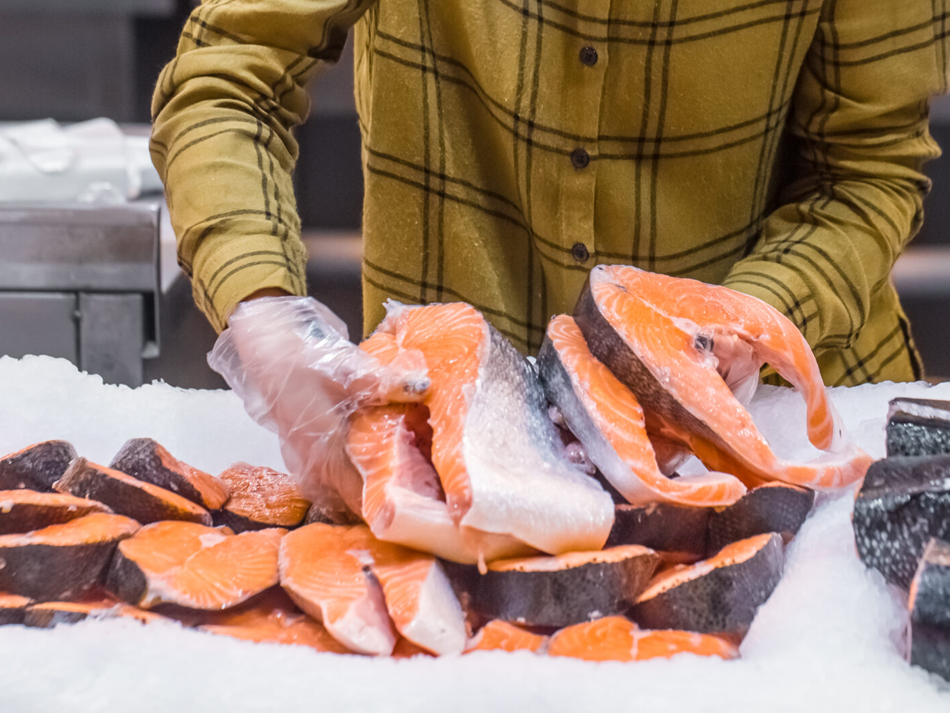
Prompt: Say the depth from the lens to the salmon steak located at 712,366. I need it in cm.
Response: Approximately 119.5 centimeters.

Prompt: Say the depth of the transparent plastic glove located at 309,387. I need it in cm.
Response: Approximately 115.8 centimeters.

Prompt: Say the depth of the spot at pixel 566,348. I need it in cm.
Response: Approximately 117.1 centimeters.

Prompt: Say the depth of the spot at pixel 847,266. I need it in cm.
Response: Approximately 153.9 centimeters.

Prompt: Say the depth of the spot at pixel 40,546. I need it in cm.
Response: Approximately 105.2 centimeters.

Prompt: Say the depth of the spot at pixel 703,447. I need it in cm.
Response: Approximately 116.4 centimeters.

